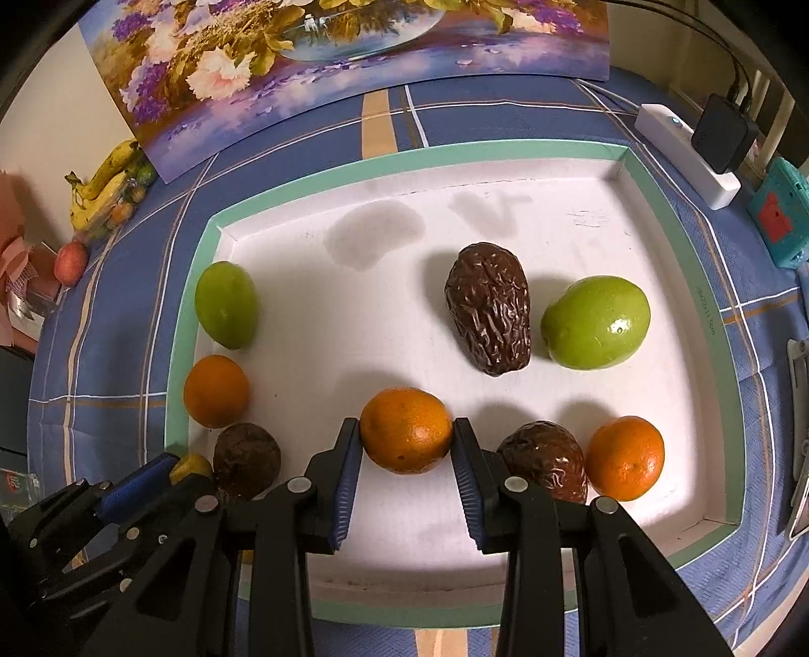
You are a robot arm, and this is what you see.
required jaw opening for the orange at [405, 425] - 3.4 cm
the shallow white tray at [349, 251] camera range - 17.3 cm
